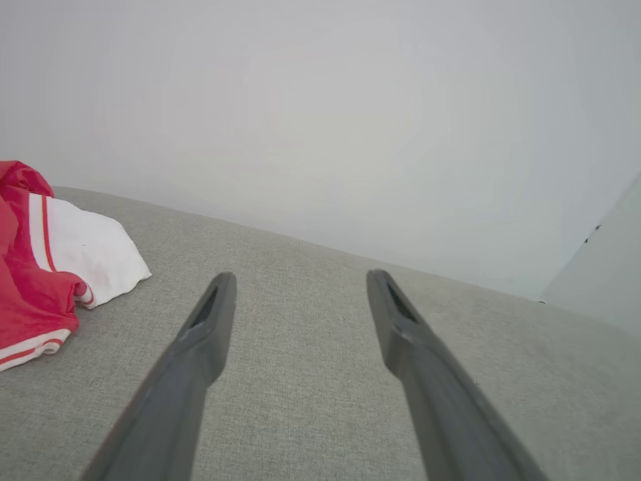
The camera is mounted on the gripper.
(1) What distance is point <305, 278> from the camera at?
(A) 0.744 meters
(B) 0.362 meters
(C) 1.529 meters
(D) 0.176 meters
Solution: B
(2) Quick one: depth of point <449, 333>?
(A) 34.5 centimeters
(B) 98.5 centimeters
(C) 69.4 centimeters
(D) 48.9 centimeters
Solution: A
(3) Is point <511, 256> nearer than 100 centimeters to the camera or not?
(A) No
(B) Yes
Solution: B
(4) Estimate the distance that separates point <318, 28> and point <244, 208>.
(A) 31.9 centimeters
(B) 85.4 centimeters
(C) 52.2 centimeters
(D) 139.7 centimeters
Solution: A
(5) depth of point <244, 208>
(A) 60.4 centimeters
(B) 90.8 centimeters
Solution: A
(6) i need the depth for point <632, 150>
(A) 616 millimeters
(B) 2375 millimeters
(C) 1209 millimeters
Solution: A
